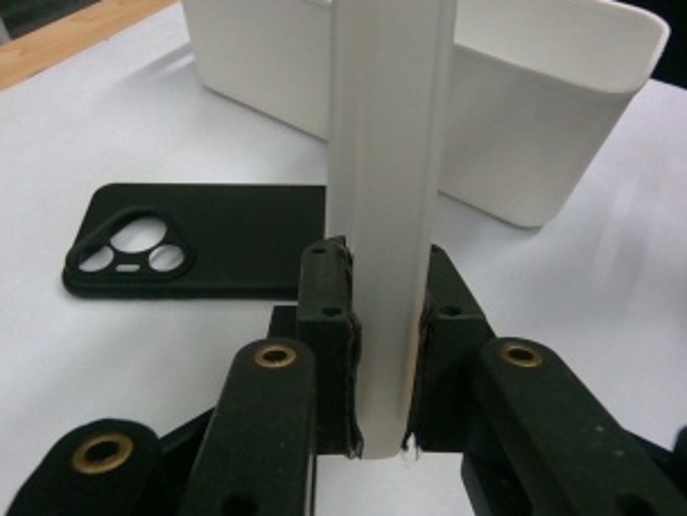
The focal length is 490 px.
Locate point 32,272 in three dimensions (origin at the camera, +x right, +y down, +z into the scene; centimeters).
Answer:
(-15.8, 0.7, 24.2)

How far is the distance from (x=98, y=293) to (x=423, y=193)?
0.210m

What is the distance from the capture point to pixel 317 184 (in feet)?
0.937

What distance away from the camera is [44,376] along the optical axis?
208mm

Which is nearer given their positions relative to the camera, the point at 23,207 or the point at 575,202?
the point at 23,207

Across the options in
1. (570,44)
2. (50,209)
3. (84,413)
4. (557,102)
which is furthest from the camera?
(570,44)

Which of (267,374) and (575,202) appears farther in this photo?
(575,202)

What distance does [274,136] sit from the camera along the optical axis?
32.7 centimetres

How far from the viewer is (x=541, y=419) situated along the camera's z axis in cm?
6.1

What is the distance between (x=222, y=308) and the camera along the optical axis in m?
0.238

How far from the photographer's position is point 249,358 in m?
0.072

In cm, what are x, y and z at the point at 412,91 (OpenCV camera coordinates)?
(0.9, -2.1, 6.3)

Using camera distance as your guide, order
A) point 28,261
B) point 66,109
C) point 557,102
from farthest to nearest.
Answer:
1. point 66,109
2. point 28,261
3. point 557,102

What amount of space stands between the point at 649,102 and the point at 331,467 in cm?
37.3

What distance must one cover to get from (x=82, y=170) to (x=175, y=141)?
0.196ft

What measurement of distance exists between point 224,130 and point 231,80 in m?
0.035

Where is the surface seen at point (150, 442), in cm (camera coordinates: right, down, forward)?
(-2.4, 2.3, 5.9)

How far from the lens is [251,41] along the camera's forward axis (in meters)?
0.298

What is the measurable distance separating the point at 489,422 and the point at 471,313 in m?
0.017

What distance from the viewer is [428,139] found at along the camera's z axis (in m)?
0.066

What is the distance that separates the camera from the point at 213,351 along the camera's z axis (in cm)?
22.2

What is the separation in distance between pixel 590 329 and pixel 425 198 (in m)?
0.214
